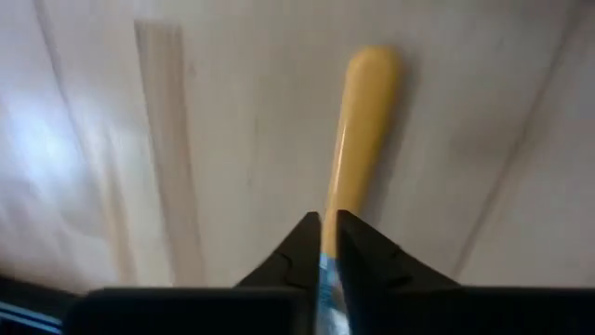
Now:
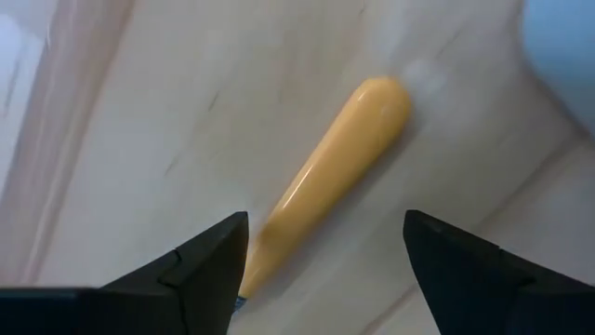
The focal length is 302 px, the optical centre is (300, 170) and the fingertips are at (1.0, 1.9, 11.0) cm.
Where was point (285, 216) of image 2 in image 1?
[341, 187]
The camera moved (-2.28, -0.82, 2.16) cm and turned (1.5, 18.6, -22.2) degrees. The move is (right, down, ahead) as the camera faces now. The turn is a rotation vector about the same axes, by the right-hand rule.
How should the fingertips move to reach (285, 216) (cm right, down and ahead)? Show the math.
In image 1: (341, 187)
Lens distortion: small
With the camera's turn undone = (341, 187) rotated by (-1.5, -18.6, 22.2) degrees = (233, 190)
Parallax in x = 233 - 285 = -52 px
Pixels from centre = 233 - 300 = -67 px
Depth = (focal length * move right - pixels from centre * move ahead) / parallax = (302 * (-2.28) - (-67) * 2.16) / (-52) = (-688.56 - (-144.72)) / (-52) = -543.84 / (-52) = 10.5 cm
Right of the camera = (x - centre x) * depth / focal length = (285 - 300) * 10.5 / 302 = -0.5 cm
Down from the camera = (y - centre y) * depth / focal length = (216 - 170) * 10.5 / 302 = 1.6 cm
From the fingertips = (right, down, depth) - fingertips = (-0.5, 1.6, 10.5) - (1.0, 1.9, 11.0) = (-1.5, -0.3, -0.5) cm
Would closing now pinch that exact spot? yes
